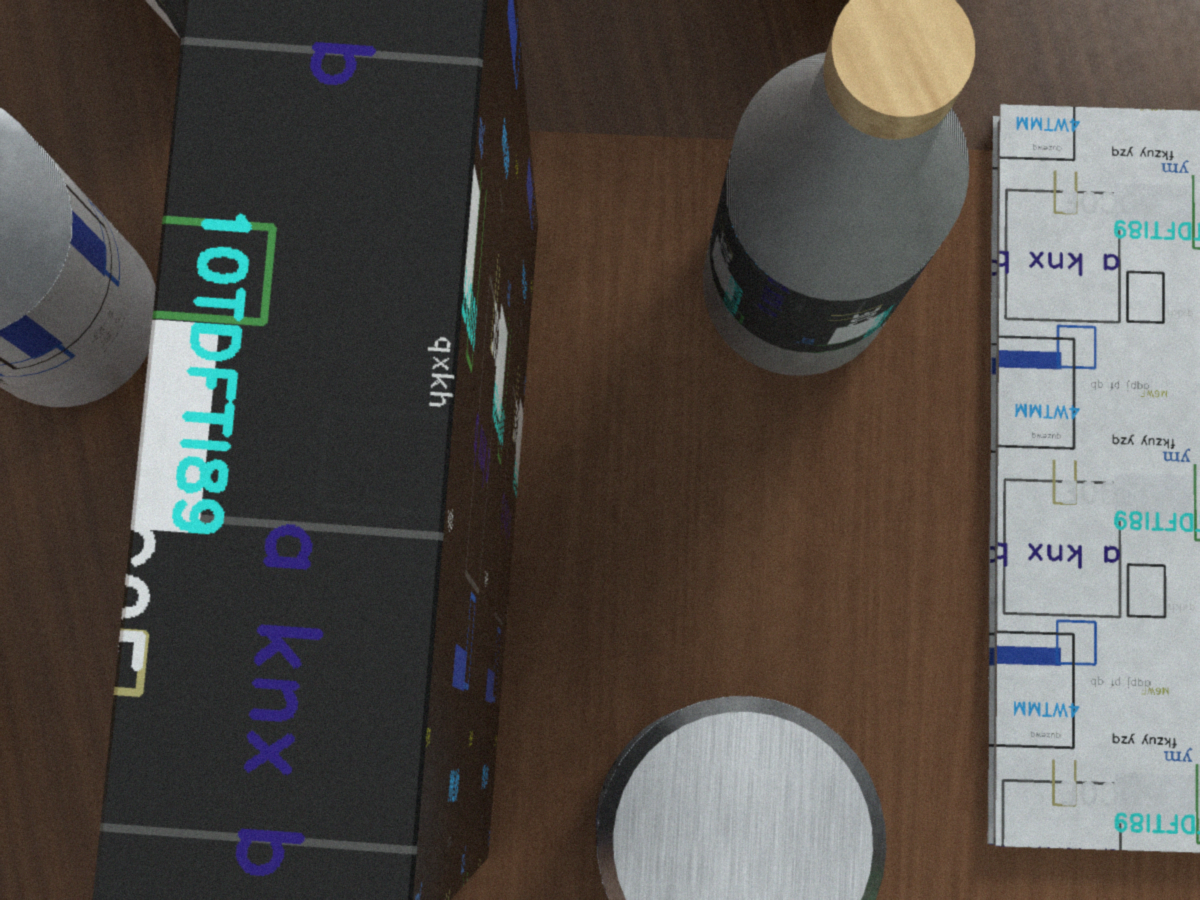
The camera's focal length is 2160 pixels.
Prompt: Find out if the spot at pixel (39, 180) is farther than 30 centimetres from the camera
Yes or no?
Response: yes

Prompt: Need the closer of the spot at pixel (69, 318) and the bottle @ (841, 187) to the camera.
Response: the bottle @ (841, 187)

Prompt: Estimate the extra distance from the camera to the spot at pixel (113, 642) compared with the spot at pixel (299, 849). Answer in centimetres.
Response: 29.8 centimetres

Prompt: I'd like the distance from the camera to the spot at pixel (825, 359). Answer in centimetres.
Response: 65.2 centimetres

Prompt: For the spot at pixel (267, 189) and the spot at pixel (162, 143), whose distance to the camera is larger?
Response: the spot at pixel (162, 143)

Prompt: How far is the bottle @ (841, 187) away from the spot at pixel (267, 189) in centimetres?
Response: 16.9 centimetres

